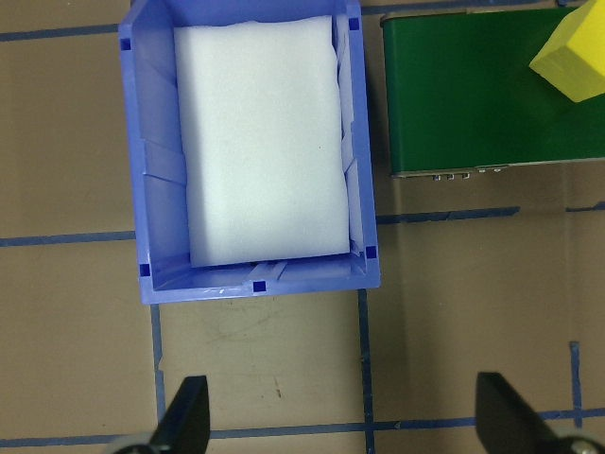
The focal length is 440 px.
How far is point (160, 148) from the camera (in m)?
0.396
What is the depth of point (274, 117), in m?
0.461
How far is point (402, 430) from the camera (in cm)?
49.9
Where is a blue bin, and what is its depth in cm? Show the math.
Pixel: (168, 279)
Edges: (130, 153), (367, 135)
Span in the image = sqrt((367 - 130)**2 + (153 - 135)**2) = 238 px
Physical span ~ 19.6 cm
Depth = focal length * physical span / span in the image = 440 * 19.6 / 238 = 36.2 cm
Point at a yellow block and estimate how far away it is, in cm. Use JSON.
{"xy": [570, 61], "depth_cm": 37.7}
